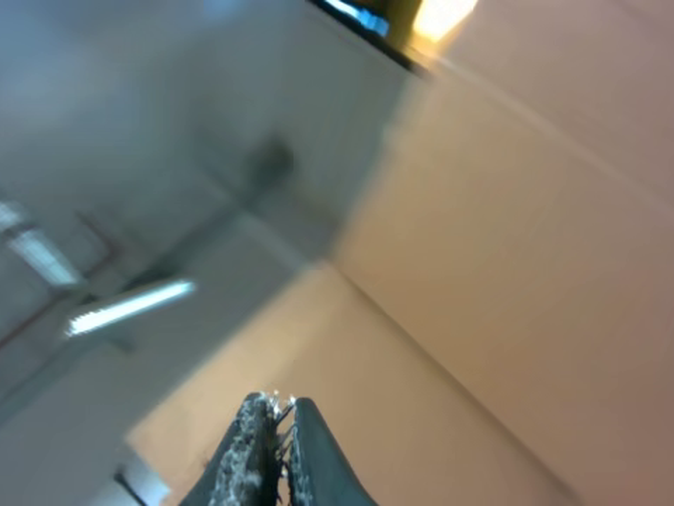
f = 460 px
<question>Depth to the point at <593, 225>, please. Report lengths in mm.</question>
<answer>574 mm.</answer>
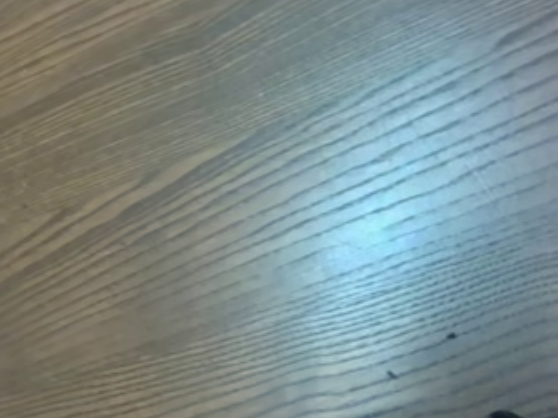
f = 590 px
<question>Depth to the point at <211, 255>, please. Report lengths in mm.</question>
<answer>379 mm.</answer>
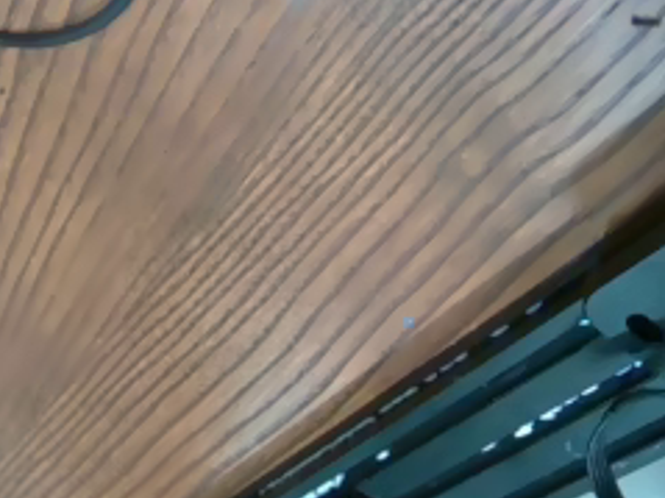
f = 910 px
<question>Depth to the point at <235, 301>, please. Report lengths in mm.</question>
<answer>316 mm.</answer>
